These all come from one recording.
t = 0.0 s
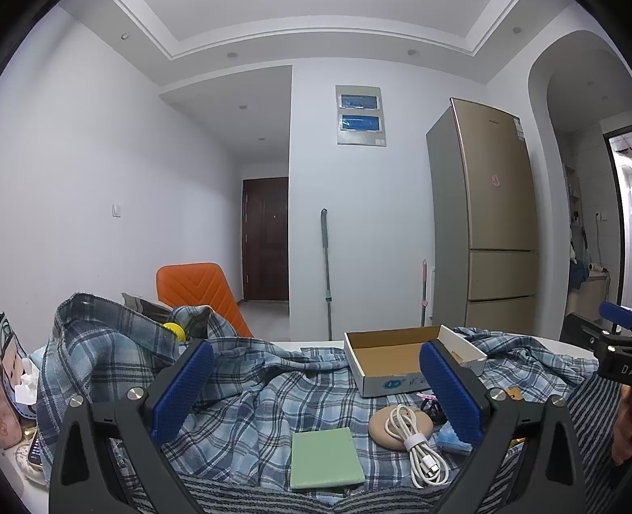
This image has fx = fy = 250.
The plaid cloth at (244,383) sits 0.3m from the camera.
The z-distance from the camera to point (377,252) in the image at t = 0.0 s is 1.5m.
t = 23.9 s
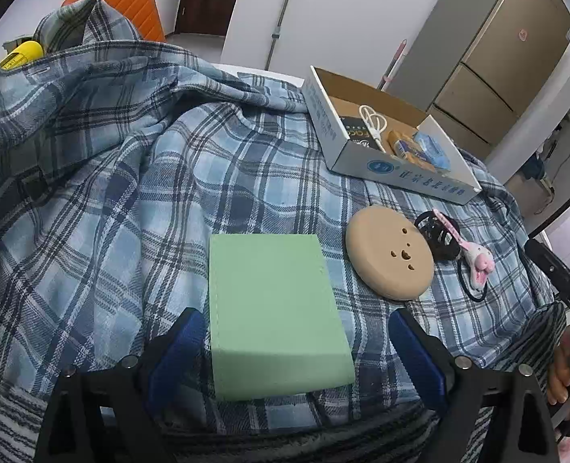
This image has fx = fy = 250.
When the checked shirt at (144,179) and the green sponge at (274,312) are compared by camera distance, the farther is the checked shirt.
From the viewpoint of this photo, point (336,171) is 0.2m away.
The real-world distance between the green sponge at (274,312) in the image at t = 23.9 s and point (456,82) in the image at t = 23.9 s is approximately 1.1m.
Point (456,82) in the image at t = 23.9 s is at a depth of 0.7m.
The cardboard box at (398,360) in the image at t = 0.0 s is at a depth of 0.4m.
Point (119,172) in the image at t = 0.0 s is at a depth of 1.3m.
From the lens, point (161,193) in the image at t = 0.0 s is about 2.0m away.
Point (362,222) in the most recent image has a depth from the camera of 0.2m.
